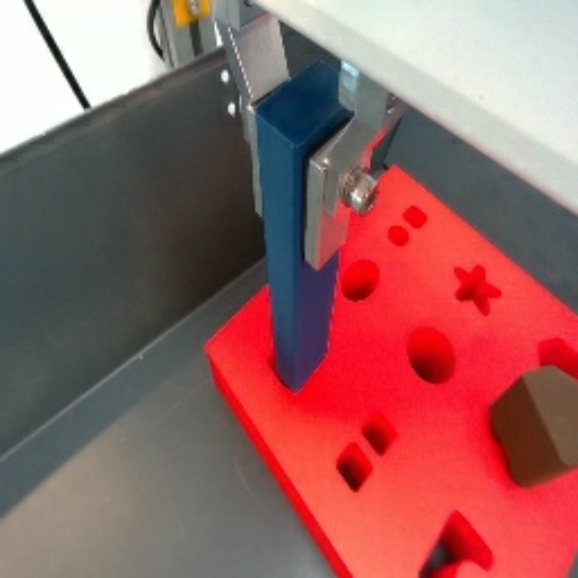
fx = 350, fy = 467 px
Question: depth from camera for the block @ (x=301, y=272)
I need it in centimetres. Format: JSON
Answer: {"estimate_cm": 15.7}

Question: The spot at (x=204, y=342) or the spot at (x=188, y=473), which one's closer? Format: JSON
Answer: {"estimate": "spot at (x=188, y=473)"}

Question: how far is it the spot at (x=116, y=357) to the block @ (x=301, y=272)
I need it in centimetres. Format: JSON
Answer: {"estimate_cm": 21.4}

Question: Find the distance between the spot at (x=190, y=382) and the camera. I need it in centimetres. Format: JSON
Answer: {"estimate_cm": 30.1}

